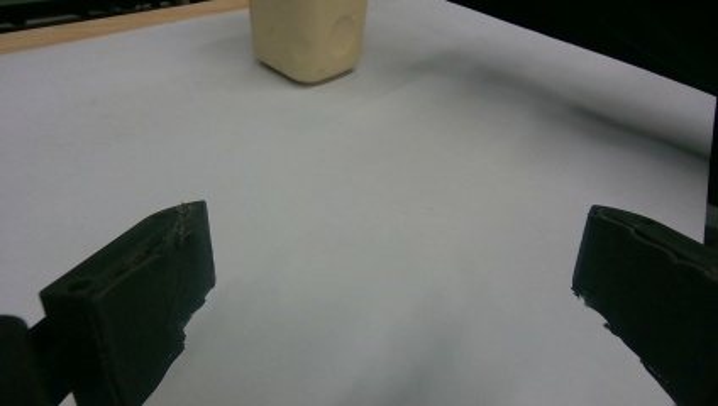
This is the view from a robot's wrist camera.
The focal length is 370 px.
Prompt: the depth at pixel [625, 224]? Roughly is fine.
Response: Depth: 7 cm.

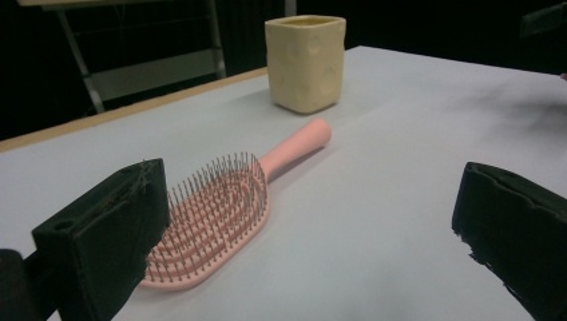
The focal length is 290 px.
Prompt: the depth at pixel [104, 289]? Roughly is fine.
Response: Depth: 6 cm.

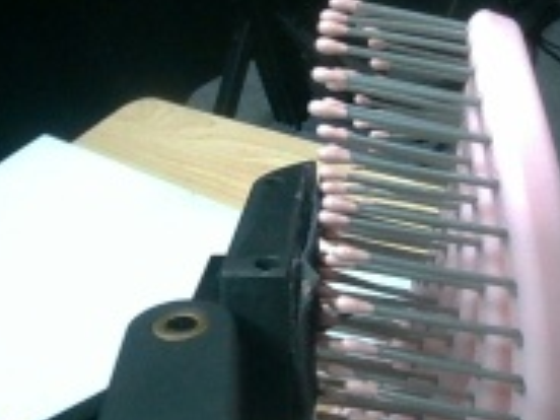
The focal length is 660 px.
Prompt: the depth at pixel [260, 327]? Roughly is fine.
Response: Depth: 8 cm.

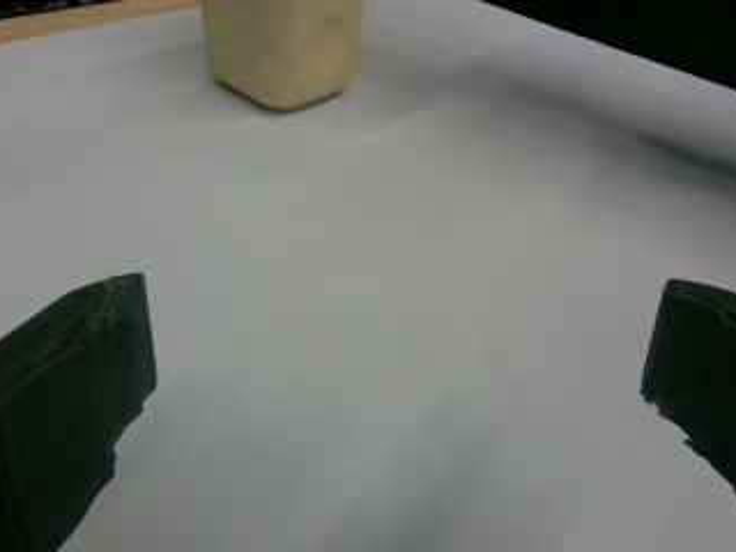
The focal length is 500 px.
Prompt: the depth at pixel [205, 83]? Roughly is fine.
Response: Depth: 34 cm.

